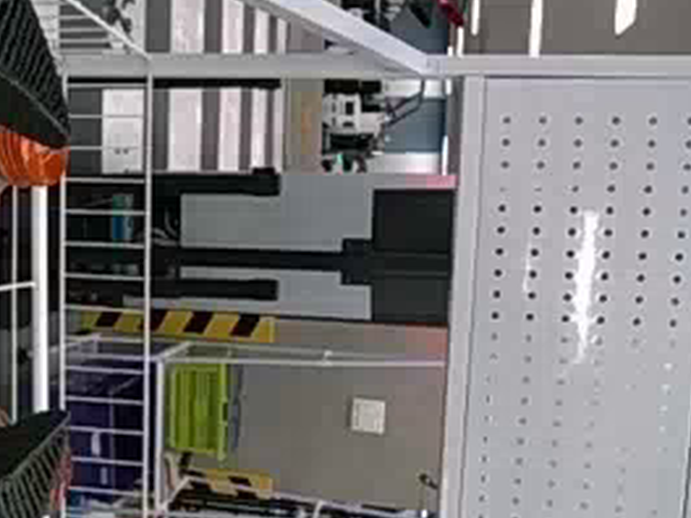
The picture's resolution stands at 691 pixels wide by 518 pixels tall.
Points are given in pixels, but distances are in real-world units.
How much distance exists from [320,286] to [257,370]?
405 millimetres

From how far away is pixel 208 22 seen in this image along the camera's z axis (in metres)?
3.382

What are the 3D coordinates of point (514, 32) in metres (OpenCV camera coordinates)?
(1.829, -2.483, 6.482)

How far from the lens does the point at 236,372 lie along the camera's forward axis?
1.933 metres

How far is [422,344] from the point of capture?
6.803 feet

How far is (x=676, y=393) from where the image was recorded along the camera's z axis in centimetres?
43.0

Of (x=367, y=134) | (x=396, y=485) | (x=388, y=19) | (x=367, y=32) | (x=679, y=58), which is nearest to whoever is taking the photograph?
(x=367, y=32)

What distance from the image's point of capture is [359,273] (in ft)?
4.391

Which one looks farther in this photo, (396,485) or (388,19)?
(388,19)

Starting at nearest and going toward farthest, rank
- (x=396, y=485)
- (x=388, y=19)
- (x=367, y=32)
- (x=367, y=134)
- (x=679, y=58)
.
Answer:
1. (x=367, y=32)
2. (x=679, y=58)
3. (x=396, y=485)
4. (x=367, y=134)
5. (x=388, y=19)

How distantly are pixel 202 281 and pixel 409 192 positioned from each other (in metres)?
0.656

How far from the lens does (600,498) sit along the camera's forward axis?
0.437m

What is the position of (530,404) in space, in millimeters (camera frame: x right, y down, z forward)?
(137, 109, 435)

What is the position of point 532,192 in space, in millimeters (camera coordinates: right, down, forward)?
(134, -48, 425)

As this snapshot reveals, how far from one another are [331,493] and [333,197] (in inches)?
43.92

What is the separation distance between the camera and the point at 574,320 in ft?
1.410

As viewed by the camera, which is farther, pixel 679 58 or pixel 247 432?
pixel 247 432

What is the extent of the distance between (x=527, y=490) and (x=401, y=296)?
3.192 feet

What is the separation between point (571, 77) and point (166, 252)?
1.142 m

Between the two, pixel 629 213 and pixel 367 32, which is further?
pixel 629 213

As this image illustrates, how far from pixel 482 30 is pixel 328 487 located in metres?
7.018

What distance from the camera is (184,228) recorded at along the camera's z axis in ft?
7.056

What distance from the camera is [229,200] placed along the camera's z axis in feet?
7.013
